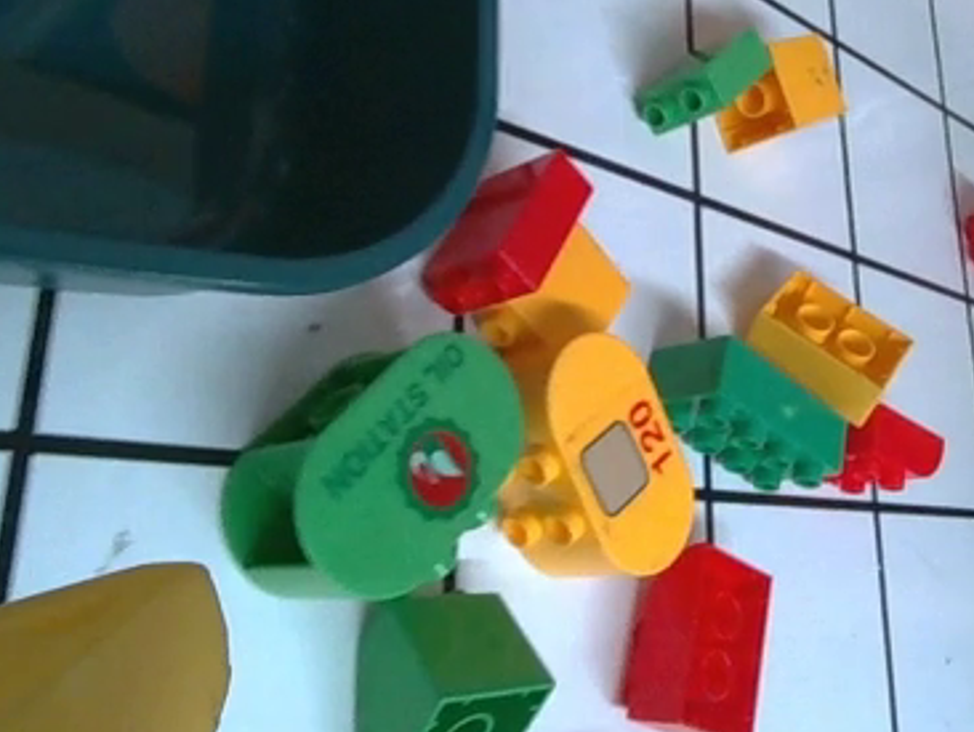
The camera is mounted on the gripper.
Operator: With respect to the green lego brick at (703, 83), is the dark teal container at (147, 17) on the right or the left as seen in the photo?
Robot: left
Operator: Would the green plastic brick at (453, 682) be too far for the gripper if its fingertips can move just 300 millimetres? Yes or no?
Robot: no
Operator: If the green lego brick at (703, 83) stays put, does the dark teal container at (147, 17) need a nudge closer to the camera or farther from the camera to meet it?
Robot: farther
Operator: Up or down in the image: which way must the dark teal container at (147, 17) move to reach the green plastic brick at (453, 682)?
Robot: down
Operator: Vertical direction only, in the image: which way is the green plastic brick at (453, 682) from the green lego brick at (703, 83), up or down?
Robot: down
